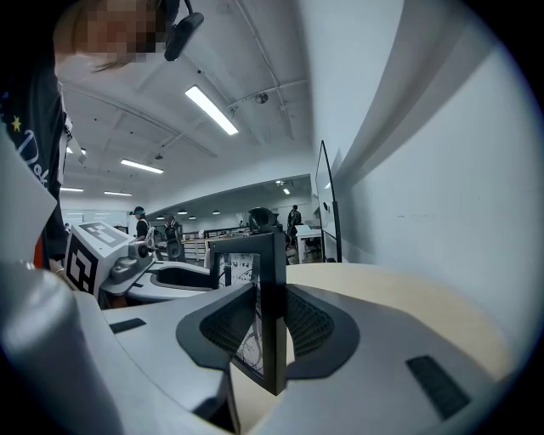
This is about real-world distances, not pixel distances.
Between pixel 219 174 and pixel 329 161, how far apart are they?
3449 millimetres

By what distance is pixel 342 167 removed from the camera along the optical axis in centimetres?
113.4

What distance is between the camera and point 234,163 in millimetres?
3754

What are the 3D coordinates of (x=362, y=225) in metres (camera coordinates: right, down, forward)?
(0.942, 0.074, 1.128)

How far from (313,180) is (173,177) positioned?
5226 mm

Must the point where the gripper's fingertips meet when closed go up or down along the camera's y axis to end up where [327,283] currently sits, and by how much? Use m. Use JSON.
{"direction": "down", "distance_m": 0.244}

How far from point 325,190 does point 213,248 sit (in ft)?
4.884

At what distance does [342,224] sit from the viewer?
6.278 ft

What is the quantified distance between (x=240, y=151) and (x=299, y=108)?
2.231 metres

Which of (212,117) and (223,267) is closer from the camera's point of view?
(223,267)

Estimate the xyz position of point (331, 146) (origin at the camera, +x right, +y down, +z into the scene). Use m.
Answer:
(0.710, -0.829, 1.278)

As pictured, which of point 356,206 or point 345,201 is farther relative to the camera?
point 345,201

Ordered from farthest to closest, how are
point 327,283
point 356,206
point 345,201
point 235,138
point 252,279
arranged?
point 235,138, point 345,201, point 356,206, point 327,283, point 252,279

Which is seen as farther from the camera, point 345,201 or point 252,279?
point 345,201

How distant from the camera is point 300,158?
10.660 feet

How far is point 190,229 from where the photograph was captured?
5246 mm

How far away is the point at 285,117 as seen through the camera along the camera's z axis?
2499 mm

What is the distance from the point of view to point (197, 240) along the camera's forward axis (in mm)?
3919

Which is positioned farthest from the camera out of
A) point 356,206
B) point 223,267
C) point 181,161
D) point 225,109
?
point 181,161

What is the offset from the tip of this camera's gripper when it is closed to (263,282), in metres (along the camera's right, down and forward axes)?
(0.002, -0.002, -0.012)

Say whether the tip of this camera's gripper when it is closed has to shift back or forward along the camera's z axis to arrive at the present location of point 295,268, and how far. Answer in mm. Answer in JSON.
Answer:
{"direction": "forward", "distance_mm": 676}

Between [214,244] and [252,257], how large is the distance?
6.0cm

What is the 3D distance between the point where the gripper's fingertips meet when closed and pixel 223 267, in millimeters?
45

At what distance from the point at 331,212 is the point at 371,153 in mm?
634

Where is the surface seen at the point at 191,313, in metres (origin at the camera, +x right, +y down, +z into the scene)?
(-0.039, 0.048, 0.049)

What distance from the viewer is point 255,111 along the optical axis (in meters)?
2.236

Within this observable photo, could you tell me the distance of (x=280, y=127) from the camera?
2834mm
